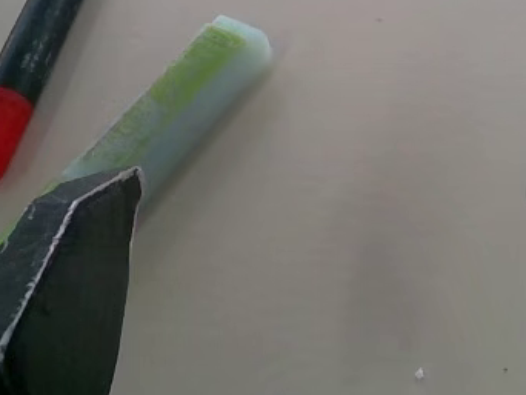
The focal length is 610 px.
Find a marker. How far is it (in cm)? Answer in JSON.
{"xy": [29, 54], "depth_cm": 21.3}
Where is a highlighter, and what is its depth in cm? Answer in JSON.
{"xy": [168, 119], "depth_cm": 18.6}
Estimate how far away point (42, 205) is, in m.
0.076
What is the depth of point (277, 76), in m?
0.195
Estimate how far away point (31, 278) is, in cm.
6.3
